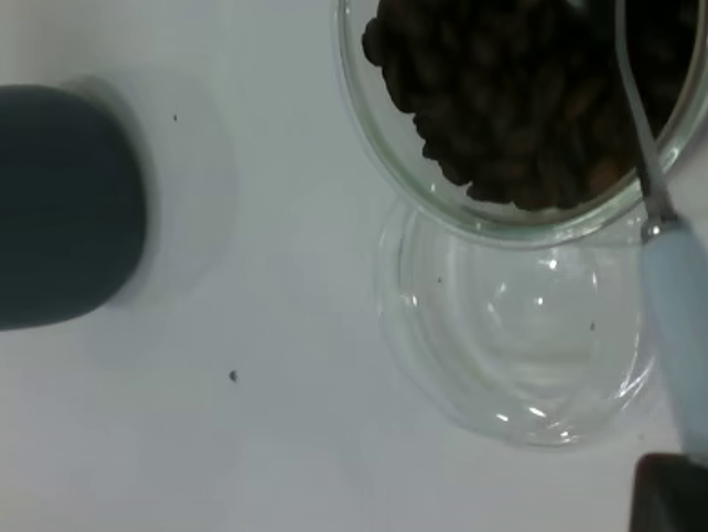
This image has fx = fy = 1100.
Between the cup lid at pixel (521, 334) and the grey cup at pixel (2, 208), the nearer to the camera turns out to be the cup lid.
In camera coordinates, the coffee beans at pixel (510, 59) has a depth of 213 millimetres.
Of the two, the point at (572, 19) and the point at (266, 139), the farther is the point at (266, 139).
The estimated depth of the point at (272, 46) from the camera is 372 millimetres.
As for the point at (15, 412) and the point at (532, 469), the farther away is the point at (15, 412).
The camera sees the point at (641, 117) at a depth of 192 millimetres.
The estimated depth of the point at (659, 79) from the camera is 196 millimetres.
